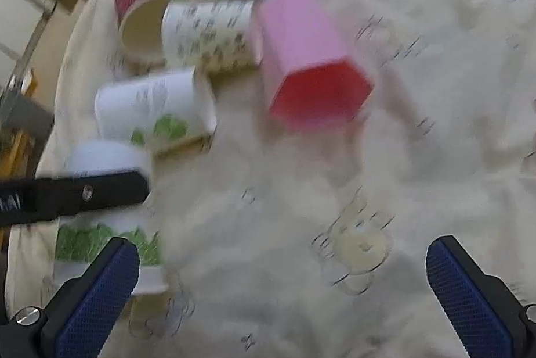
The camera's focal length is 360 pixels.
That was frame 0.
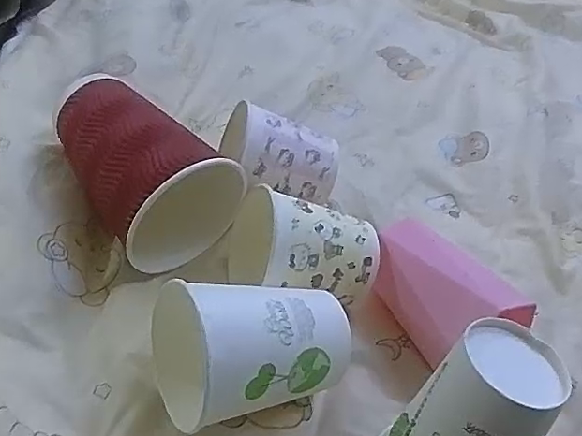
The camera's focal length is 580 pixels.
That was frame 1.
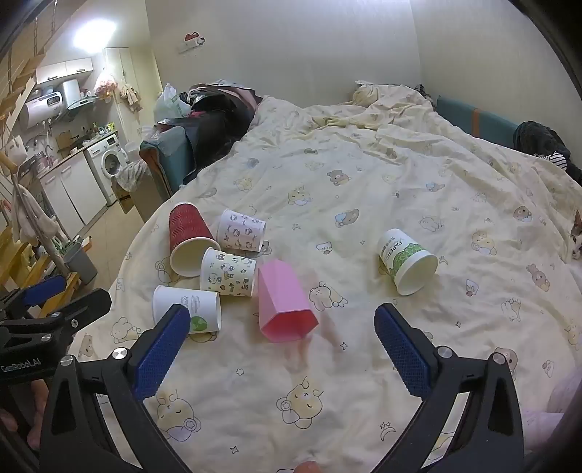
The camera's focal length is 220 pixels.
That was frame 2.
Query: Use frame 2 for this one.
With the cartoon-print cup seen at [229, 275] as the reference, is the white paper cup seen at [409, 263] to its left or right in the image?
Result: Right
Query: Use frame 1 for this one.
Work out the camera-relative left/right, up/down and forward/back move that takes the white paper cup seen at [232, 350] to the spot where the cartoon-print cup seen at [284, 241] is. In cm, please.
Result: 2.9 centimeters right / 5.0 centimeters up / 5.6 centimeters forward
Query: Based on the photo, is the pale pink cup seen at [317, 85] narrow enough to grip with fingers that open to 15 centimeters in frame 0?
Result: Yes
